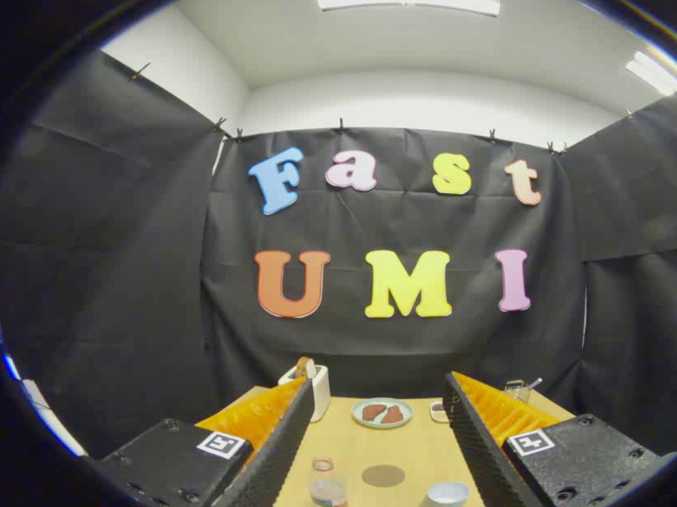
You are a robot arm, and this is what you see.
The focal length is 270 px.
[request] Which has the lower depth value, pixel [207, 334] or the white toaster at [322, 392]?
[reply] white toaster at [322, 392]
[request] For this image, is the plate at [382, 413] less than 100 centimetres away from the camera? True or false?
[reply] True.
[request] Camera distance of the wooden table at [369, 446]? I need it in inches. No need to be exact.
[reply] 21
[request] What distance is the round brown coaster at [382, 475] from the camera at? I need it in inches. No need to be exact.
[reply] 16
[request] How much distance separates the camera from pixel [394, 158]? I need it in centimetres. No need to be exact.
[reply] 122
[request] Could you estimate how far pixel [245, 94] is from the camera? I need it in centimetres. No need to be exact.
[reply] 155
